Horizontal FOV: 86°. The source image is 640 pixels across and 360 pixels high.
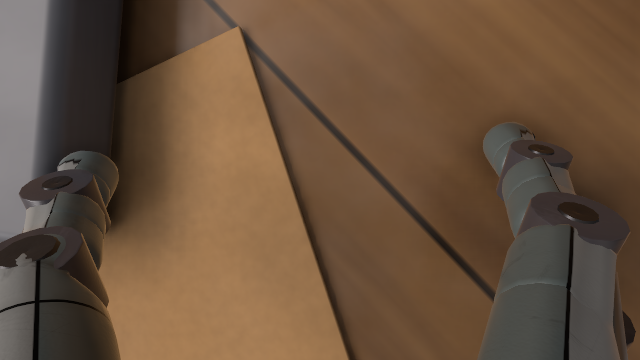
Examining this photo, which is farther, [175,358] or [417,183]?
[175,358]

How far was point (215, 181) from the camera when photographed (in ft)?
0.518

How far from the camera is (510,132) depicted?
11.4cm

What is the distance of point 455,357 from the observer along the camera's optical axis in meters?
0.139

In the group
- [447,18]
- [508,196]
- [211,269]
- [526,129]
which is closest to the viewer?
[508,196]

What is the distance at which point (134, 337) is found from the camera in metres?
0.168

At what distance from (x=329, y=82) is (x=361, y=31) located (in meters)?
0.025

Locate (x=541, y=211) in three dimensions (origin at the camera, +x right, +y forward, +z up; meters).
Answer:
(0.046, 0.072, -0.007)

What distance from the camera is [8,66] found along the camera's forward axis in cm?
13.9

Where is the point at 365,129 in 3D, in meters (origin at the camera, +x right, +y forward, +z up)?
(0.019, 0.145, 0.021)

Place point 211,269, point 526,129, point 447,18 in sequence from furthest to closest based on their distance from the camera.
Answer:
point 211,269 → point 447,18 → point 526,129

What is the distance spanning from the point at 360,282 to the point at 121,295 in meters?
0.118

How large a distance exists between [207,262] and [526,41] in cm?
16.2

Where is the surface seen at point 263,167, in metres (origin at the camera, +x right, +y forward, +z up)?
(-0.025, 0.153, 0.006)

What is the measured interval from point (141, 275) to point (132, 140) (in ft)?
0.216

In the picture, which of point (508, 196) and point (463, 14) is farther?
point (463, 14)

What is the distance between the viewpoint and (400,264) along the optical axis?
0.143m

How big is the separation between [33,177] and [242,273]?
92 mm

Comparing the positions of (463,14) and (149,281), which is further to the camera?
(149,281)

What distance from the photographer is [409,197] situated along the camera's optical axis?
142mm

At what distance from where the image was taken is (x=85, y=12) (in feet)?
0.474

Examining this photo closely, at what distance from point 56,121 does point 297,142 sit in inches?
3.82

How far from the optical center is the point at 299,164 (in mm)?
152
